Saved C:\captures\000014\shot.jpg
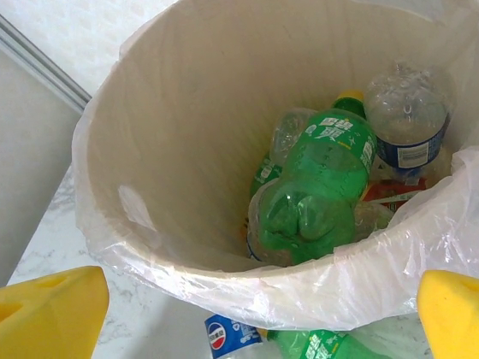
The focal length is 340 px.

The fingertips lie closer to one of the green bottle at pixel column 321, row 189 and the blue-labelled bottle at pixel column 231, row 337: the green bottle.
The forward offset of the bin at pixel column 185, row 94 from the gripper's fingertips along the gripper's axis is 239 millimetres.
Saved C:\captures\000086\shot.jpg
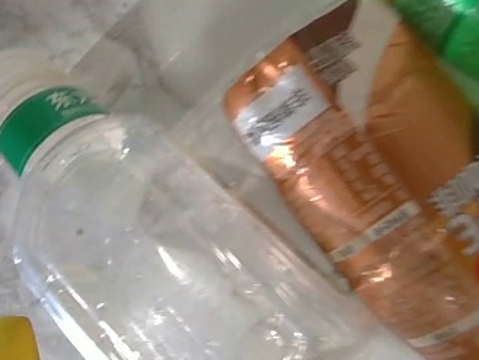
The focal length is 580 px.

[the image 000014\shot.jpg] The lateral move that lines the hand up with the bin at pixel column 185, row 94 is 74 millimetres to the left.
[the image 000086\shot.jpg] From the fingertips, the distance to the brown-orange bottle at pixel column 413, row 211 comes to 59 millimetres.
